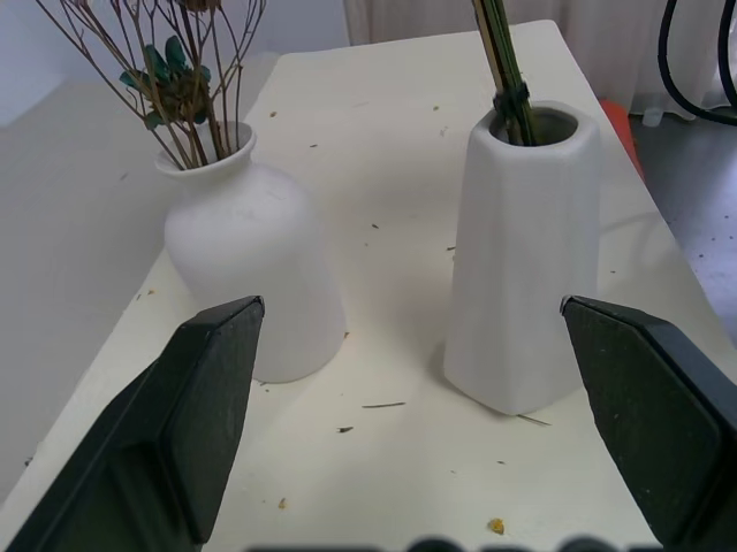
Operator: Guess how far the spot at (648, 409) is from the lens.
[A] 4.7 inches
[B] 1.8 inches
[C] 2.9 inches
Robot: C
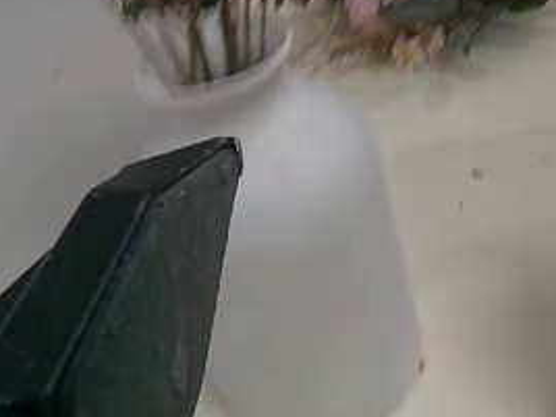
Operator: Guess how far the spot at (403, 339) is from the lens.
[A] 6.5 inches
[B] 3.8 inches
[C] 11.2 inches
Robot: C
